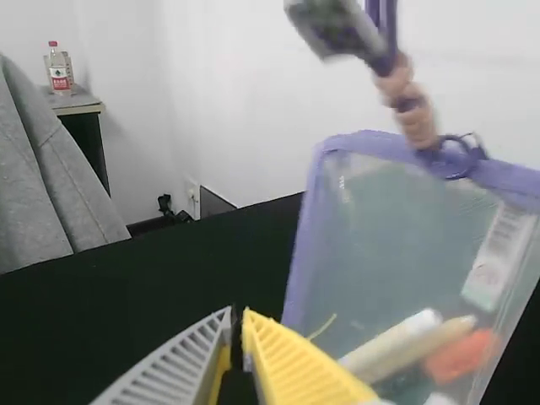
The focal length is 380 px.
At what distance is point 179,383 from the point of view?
83mm

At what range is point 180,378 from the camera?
0.084 m

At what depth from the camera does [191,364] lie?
89 millimetres
